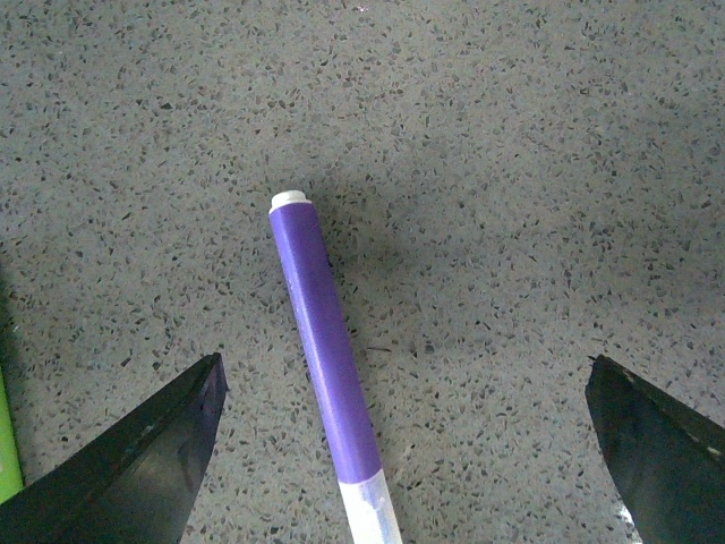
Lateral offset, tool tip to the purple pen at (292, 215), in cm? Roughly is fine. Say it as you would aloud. left three centimetres
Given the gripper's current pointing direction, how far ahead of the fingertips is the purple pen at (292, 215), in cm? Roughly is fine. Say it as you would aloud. six centimetres
